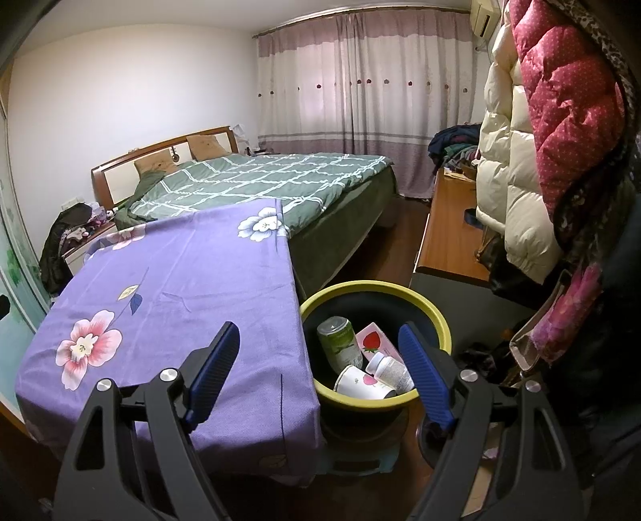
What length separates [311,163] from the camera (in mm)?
2009

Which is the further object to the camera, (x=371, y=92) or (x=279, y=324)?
(x=371, y=92)

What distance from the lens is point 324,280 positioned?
1.147 meters

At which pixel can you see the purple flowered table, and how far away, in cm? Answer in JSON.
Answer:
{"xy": [172, 305], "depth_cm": 32.8}

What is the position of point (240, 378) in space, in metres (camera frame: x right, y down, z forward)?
(-0.081, 0.120, 0.225)

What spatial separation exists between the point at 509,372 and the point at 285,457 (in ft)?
2.001

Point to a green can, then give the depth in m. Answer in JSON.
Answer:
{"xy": [339, 342], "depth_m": 0.378}

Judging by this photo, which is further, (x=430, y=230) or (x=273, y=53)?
(x=273, y=53)

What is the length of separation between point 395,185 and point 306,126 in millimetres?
1660

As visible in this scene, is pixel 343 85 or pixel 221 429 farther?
pixel 343 85

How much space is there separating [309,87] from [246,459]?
11.716 feet

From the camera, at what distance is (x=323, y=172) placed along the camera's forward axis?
66.04 inches

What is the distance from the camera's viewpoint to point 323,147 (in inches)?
120.49

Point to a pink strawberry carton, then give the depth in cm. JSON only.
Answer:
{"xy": [375, 341], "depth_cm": 40.9}

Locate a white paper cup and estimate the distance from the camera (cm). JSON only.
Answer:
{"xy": [359, 383], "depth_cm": 34.0}

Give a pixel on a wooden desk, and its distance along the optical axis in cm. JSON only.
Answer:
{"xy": [451, 237], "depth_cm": 80.1}

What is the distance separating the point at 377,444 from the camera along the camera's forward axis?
19.60 inches

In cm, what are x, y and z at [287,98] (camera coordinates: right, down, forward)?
(-44.1, -230.4, 289.7)

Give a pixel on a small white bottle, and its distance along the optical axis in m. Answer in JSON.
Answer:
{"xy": [391, 371], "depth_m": 0.348}

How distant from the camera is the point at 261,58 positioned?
8.781 ft

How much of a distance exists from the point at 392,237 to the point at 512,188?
1849 millimetres

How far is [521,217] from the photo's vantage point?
273mm

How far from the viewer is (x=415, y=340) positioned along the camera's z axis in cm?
9.7
